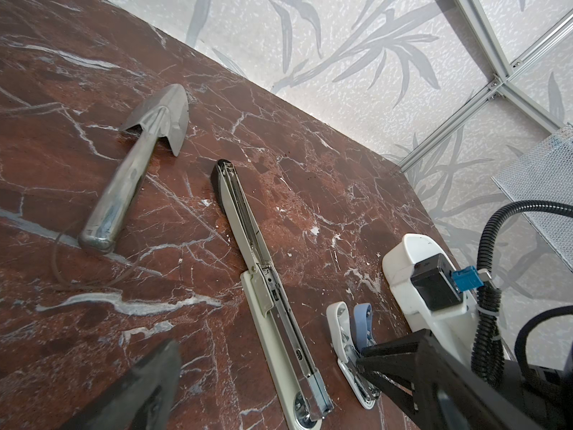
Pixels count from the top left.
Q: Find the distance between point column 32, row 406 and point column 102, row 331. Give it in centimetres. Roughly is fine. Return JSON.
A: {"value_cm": 4}
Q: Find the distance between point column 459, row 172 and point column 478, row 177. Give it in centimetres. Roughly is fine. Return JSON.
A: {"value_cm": 6}
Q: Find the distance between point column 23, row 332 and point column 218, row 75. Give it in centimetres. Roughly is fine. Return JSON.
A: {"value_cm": 46}
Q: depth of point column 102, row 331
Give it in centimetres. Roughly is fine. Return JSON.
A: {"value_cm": 18}
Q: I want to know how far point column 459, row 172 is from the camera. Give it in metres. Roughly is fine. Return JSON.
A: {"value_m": 0.79}
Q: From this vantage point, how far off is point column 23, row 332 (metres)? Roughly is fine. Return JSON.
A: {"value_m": 0.16}
